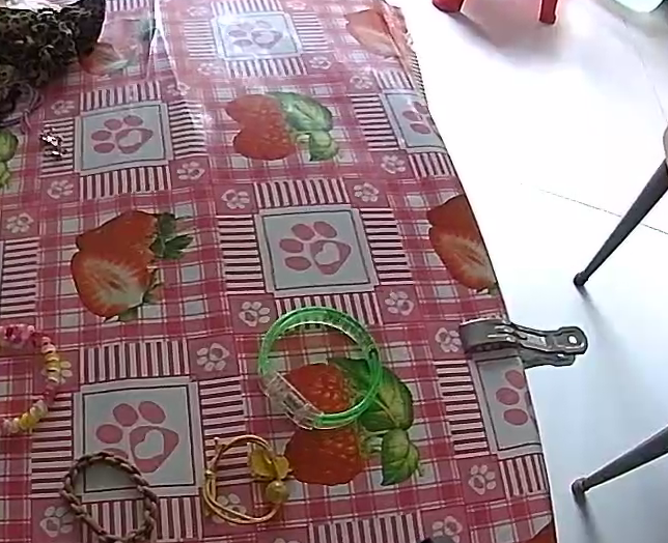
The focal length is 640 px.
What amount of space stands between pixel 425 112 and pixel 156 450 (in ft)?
1.175

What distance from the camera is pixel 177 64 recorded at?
529 millimetres

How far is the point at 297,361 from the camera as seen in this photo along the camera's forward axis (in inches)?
15.44

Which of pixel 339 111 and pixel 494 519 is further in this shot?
pixel 339 111

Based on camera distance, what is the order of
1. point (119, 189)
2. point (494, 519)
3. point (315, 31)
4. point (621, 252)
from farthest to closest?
1. point (621, 252)
2. point (315, 31)
3. point (119, 189)
4. point (494, 519)

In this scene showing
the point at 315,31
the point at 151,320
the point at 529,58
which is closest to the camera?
the point at 151,320

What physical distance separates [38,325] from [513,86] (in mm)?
1386

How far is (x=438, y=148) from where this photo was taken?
515mm

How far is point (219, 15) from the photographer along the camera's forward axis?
1.901 ft

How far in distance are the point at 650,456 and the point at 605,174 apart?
2.532ft

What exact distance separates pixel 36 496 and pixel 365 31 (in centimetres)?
49.6

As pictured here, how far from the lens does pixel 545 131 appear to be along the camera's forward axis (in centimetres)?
142.6

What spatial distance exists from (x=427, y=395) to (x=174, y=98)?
306mm

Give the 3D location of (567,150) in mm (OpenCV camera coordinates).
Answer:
(557, -285, 1403)

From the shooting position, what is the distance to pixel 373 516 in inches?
13.72

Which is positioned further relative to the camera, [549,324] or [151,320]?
[549,324]

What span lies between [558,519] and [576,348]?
620mm

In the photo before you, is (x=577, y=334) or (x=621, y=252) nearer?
(x=577, y=334)

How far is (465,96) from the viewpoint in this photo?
144.0 centimetres

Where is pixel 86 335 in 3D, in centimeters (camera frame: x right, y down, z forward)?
(-15.4, 3.9, 37.7)

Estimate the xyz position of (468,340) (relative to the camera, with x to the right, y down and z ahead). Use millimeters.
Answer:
(92, 43, 423)

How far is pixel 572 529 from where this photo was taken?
936 millimetres

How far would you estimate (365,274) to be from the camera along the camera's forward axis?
17.21 inches
